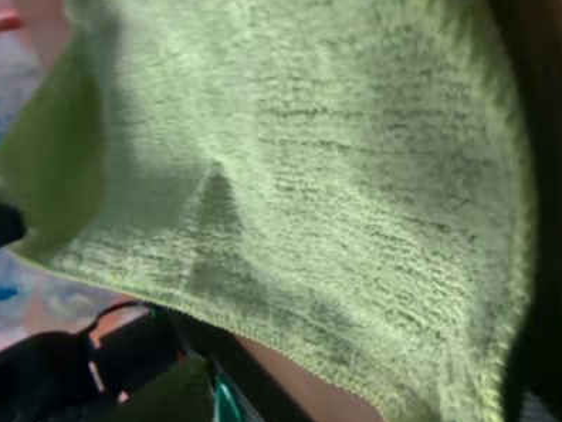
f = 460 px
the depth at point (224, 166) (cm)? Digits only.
17.0
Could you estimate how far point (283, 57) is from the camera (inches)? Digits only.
4.6
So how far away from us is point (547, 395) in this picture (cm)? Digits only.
8.0
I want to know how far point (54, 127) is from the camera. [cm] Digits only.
24.3
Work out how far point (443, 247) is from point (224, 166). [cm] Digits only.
9.7
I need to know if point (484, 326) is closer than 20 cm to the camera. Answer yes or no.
yes
